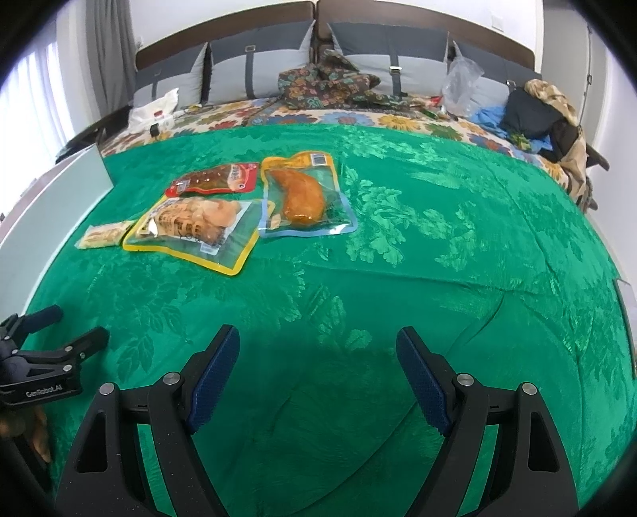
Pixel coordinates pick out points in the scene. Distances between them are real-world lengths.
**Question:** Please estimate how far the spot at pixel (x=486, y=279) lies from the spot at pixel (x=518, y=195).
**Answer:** ~21.1 cm

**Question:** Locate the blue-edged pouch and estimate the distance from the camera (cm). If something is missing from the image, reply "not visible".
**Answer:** (x=301, y=197), 21.9 cm

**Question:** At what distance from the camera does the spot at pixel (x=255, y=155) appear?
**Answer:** ~33.1 cm

